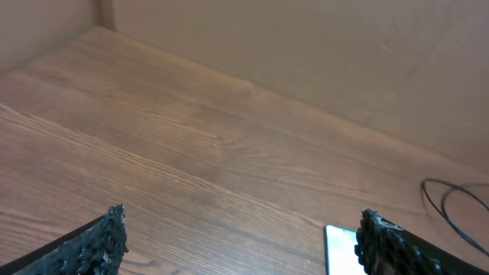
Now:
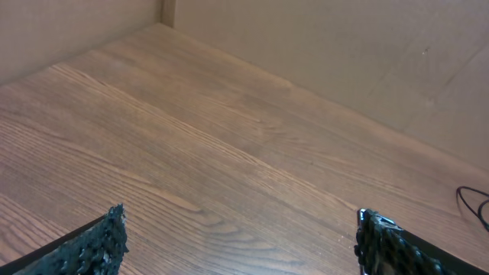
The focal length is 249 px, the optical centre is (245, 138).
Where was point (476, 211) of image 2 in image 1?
[438, 206]
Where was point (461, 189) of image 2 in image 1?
[426, 182]
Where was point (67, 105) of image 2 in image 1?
out of view
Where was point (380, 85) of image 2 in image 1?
[342, 81]
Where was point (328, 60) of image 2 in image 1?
[288, 59]
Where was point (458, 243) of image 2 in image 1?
hidden
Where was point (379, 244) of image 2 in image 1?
on the gripper
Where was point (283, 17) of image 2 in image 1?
[235, 15]
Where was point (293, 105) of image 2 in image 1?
[253, 112]
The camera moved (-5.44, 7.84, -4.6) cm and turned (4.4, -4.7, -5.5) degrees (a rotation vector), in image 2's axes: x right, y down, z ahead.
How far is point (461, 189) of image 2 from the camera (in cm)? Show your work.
Match in image 1: (426, 182)
Lens distortion: small
With the camera's turn undone = (426, 182) rotated by (-4.4, 4.7, 5.5) degrees = (457, 226)
Parallax in y = 226 − 189 = 37 px
Pixels from centre = 226 − 138 = 88 px
Depth = (focal length × move down − pixels from centre × move ahead) / parallax = (249 × 7.84 − 88 × (-4.6)) / 37 = (1952.16 − (-404.8)) / 37 = 2356.96 / 37 = 63.7 cm
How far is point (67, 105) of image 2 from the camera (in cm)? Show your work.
Match in image 1: out of view, so can't triangulate
Depth by eye ≈ 48.4 cm
